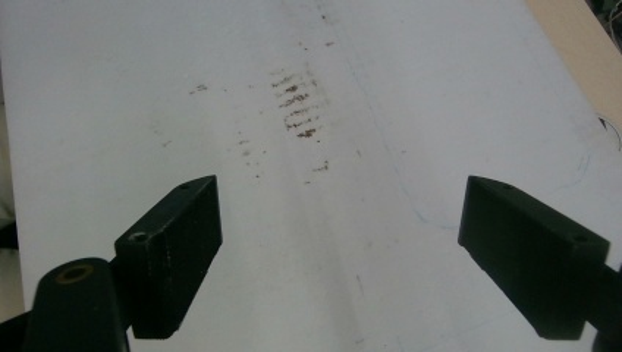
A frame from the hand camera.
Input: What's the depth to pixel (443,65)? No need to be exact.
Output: Approx. 304 mm
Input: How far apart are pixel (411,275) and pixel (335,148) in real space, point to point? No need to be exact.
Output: Approx. 119 mm
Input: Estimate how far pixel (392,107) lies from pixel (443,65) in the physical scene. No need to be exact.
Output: Approx. 71 mm
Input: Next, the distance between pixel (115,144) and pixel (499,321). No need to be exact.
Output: Approx. 340 mm
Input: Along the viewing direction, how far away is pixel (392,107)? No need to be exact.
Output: Approx. 288 mm
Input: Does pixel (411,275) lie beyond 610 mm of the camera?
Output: No
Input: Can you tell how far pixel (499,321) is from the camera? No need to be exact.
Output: Approx. 243 mm
